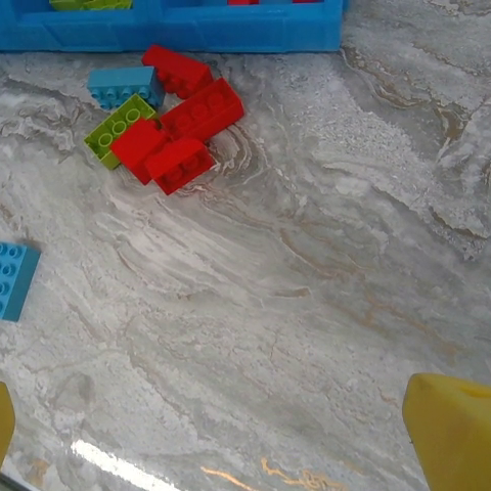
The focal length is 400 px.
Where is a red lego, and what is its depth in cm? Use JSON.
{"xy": [183, 76], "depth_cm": 33.3}
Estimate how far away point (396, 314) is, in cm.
26.4
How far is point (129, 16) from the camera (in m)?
0.336
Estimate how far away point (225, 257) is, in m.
0.308
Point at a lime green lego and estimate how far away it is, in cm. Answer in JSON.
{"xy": [135, 107], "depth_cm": 35.9}
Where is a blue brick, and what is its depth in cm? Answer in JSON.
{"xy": [10, 270], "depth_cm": 33.0}
